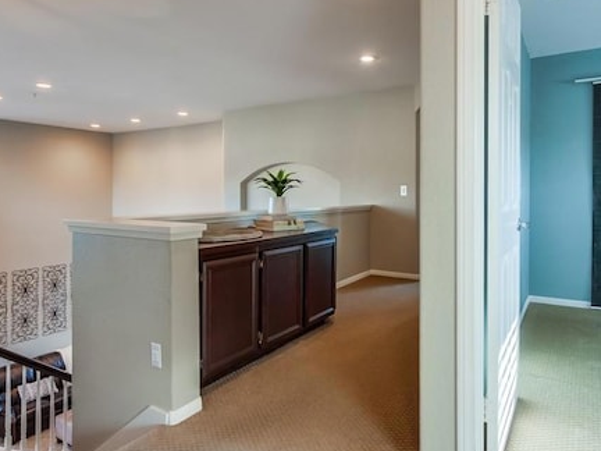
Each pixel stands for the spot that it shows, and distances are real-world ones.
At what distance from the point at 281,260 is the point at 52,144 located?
24.4ft

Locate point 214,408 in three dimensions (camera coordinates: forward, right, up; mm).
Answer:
(2360, -446, -966)

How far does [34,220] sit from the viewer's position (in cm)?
829

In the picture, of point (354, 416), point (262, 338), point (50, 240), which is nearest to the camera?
point (354, 416)

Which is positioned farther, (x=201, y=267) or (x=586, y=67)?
(x=586, y=67)

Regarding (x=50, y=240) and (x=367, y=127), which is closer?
(x=367, y=127)

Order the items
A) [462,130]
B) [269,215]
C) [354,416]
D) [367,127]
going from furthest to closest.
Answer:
[367,127], [269,215], [354,416], [462,130]

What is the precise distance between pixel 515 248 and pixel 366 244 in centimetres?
322

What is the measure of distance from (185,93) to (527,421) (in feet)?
16.9

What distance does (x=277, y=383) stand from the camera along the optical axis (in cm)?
261

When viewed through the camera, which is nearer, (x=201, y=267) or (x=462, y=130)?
(x=462, y=130)

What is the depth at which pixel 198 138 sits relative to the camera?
817 cm

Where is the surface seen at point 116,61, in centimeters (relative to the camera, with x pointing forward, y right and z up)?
(424, -181, 162)

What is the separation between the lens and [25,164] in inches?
321

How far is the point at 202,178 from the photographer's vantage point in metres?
8.22

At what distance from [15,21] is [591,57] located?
4.94m

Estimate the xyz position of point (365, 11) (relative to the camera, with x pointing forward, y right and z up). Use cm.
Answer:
(292, 46, 152)

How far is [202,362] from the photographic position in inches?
97.0

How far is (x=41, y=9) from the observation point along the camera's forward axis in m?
2.98

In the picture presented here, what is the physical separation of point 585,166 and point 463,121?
327 cm

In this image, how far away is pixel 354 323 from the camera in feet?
12.1

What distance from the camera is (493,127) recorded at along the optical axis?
1.60 metres

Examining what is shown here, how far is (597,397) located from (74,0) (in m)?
4.01
